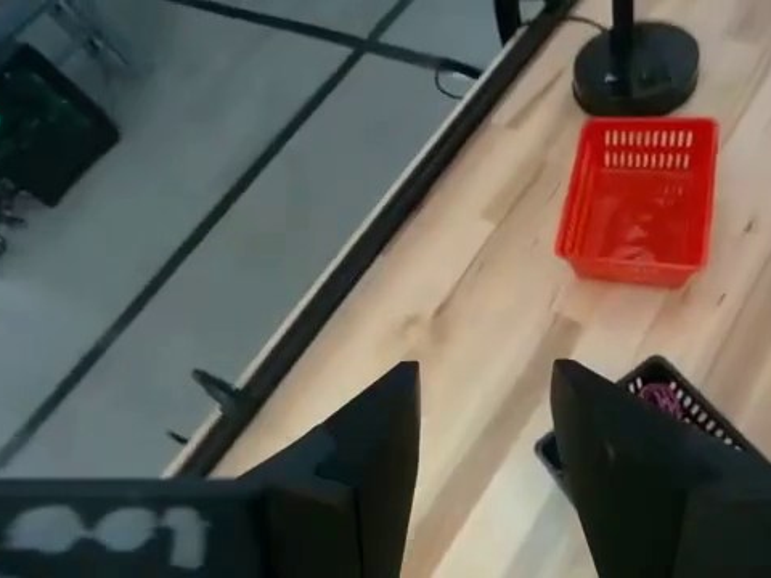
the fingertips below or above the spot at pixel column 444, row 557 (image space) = above
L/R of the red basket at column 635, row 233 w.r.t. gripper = right
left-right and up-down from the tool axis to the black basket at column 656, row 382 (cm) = right by 14.2; down by 13.2
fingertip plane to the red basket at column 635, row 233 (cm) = 37.1
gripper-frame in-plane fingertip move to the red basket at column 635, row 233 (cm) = right by 16.4; down by 5.5
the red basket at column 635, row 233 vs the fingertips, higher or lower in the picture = higher
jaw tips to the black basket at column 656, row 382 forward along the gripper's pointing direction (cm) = 23.4
